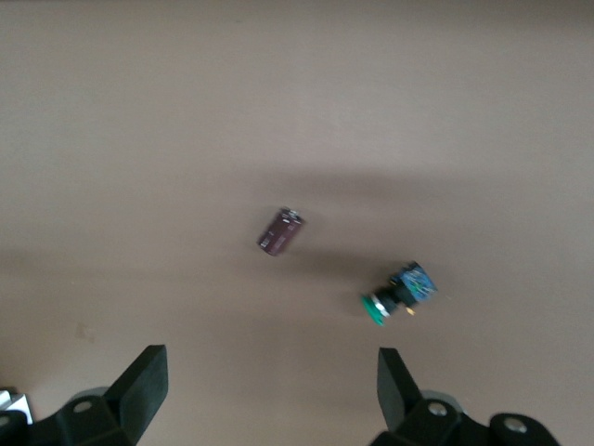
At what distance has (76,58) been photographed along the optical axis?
419 mm

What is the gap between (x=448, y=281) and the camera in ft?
1.345

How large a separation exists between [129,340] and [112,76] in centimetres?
33.7

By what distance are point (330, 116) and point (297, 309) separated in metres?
0.231

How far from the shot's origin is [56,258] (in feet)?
1.558

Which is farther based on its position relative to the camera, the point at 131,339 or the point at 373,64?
the point at 131,339

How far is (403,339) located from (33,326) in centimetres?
50.4

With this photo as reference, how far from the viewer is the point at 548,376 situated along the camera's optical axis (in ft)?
1.365

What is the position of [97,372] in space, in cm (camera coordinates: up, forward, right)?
(-20.8, 50.1, -28.4)

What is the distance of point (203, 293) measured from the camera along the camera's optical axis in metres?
0.455

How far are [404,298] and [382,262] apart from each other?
4.7 centimetres

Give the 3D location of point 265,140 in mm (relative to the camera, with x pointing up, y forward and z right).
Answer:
(95, 408, -38)

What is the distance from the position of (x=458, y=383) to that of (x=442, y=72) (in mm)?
359

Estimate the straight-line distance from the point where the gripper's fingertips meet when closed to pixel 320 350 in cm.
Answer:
30.4

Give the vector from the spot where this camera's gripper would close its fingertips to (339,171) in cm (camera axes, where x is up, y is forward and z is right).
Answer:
(11.9, 23.9, 5.5)

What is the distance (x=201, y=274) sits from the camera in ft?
1.478

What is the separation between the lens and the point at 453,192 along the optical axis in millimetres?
391

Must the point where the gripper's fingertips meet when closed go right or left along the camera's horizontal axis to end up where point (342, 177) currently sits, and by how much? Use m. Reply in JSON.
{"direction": "right", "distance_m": 0.059}

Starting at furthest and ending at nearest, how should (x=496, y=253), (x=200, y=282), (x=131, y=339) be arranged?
1. (x=131, y=339)
2. (x=200, y=282)
3. (x=496, y=253)

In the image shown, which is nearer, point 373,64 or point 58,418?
point 58,418

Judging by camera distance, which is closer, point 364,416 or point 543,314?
point 543,314

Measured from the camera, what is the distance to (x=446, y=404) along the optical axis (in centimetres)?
10.6

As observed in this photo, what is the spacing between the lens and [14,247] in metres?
0.480

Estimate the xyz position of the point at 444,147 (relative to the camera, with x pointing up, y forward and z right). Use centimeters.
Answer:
(8.3, 38.3, 15.5)

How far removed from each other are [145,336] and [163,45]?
0.366m

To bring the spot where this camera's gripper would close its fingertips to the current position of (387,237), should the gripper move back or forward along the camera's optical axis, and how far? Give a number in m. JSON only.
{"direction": "forward", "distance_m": 0.246}

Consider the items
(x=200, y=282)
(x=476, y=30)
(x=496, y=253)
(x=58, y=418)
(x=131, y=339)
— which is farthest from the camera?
(x=131, y=339)
